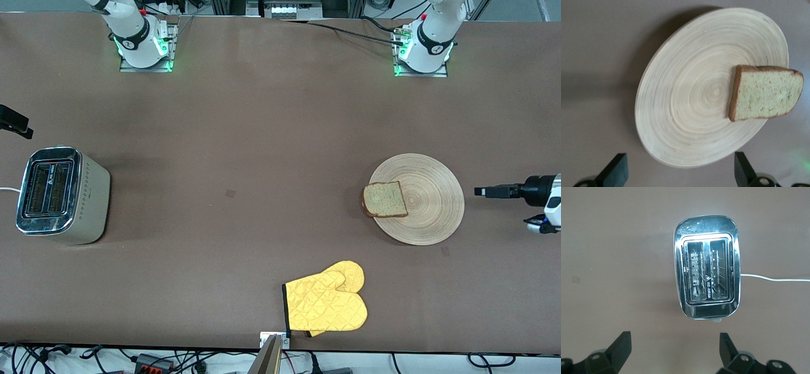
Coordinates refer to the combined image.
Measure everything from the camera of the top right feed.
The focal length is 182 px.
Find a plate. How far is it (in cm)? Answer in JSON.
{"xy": [696, 99], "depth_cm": 31.7}
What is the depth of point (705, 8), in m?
0.27
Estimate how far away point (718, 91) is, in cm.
33.4
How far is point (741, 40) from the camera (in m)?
0.29
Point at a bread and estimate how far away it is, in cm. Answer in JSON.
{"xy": [766, 93], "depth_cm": 34.2}
